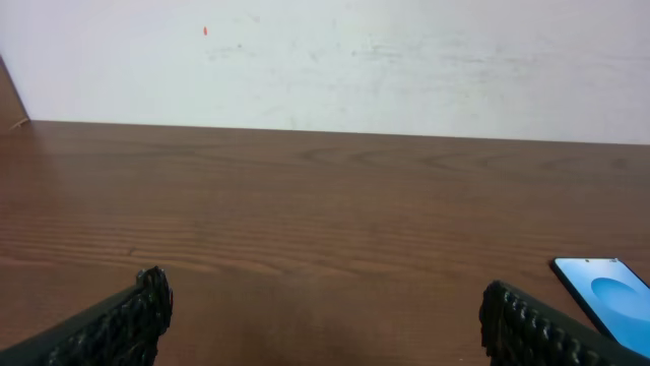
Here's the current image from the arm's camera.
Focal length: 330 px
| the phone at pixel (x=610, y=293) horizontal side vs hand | right |
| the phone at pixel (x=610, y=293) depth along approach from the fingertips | 16 cm |
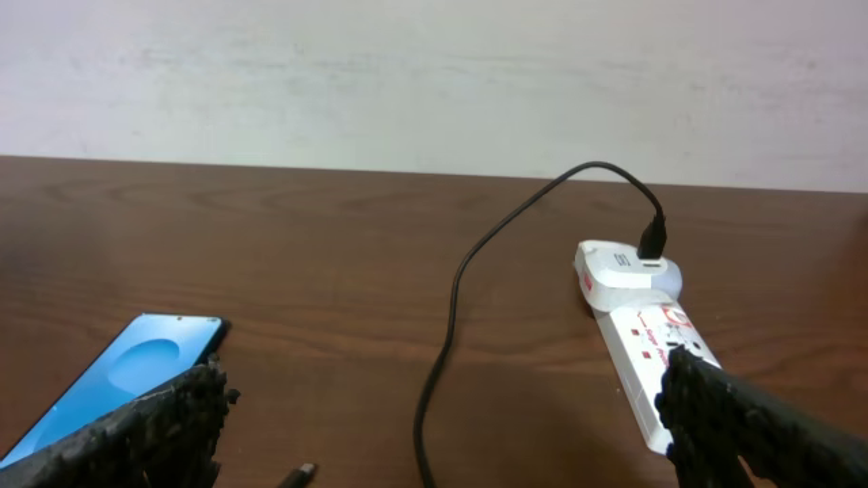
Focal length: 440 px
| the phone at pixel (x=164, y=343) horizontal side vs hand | left |
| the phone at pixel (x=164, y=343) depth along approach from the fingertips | 19 cm |
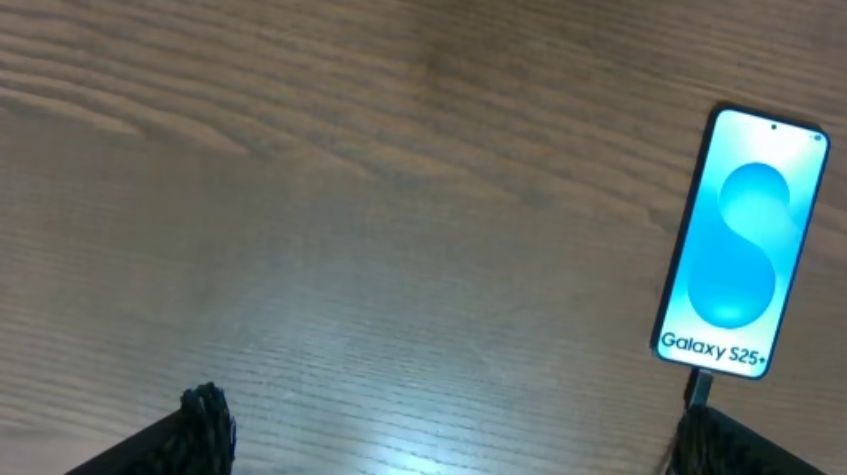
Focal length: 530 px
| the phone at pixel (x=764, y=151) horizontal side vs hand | right |
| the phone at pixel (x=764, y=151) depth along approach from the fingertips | 24 cm |
